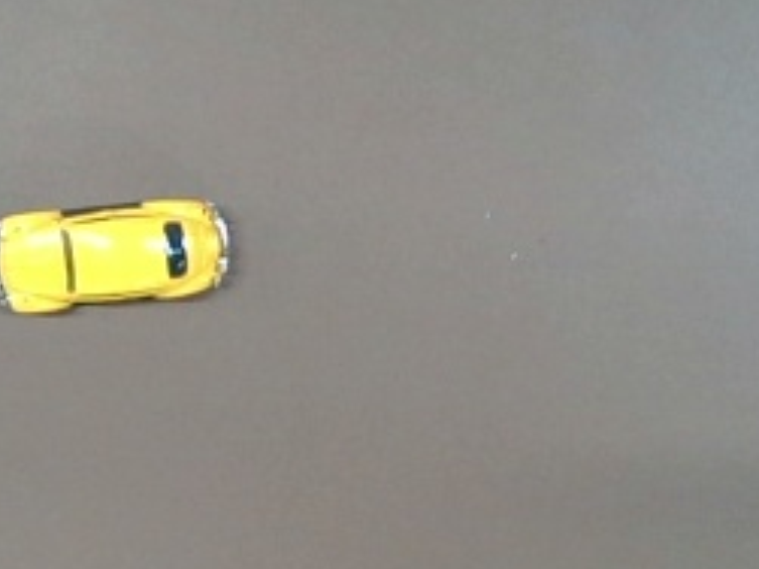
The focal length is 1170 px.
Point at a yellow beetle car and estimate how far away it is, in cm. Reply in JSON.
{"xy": [55, 261], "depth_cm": 54.0}
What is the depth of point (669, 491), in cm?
57.9
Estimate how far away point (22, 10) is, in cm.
55.6
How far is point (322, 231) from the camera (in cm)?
56.7
